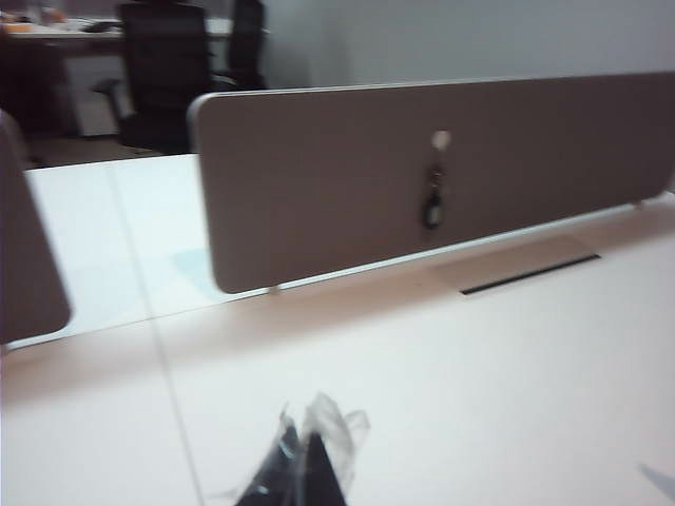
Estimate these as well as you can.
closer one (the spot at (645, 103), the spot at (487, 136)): The spot at (487, 136).
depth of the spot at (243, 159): 68.5 centimeters.
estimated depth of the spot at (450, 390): 68.0 centimeters.
